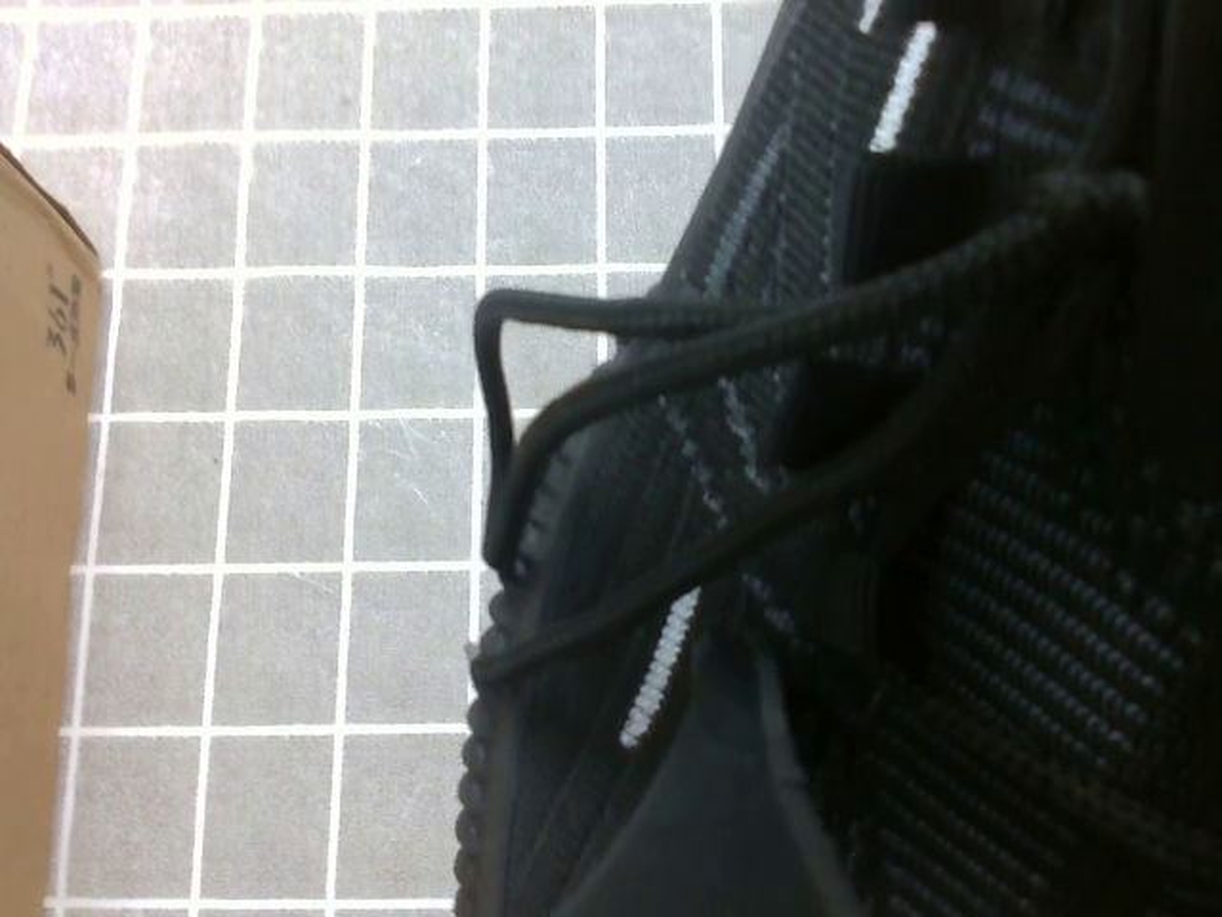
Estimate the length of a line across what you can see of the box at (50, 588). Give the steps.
True size ≈ 18.8 cm
Edge pixels: (50, 197), (50, 851)
Size in the image = 851 − 197 = 654 px
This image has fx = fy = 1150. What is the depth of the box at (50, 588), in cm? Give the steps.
Distance from the camera = focal length × true size / size in the image = 1150 × 18.8 / 654 = 33.1 cm
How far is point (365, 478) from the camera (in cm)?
35.7
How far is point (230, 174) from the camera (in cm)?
38.0
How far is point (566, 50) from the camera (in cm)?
38.6
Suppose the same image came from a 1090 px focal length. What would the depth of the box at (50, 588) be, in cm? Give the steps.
Distance from the camera = focal length × true size / size in the image = 1090 × 18.8 / 654 = 31.3 cm
